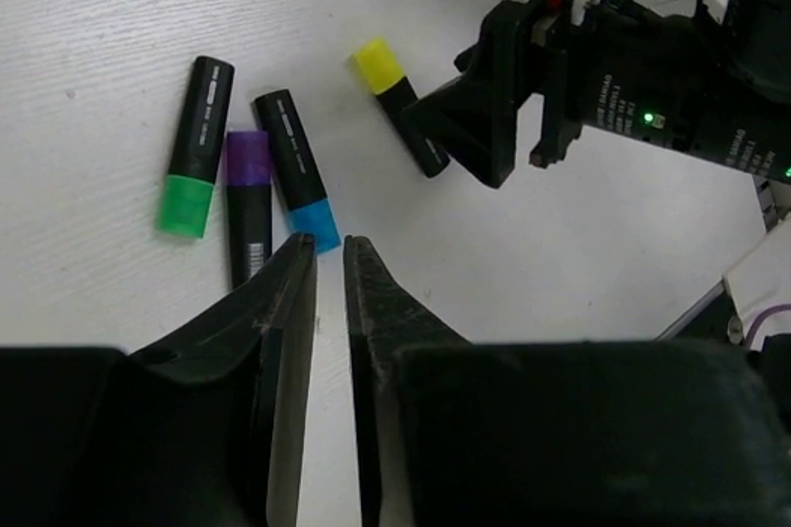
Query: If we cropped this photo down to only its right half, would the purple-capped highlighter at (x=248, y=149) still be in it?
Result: no
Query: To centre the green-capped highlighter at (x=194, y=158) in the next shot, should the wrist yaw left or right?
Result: left
